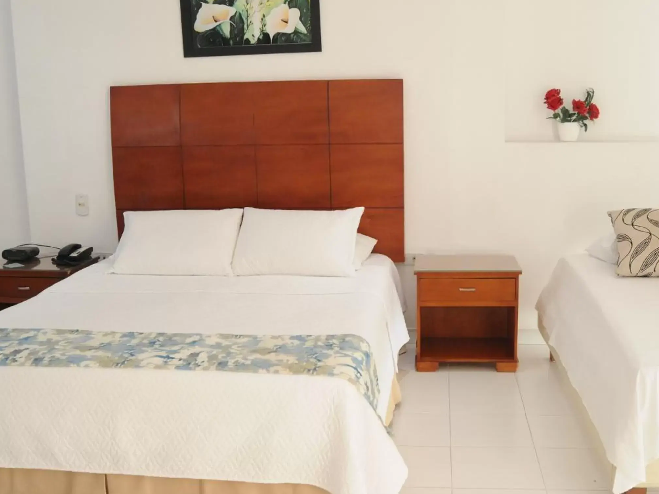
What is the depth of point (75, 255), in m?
3.930
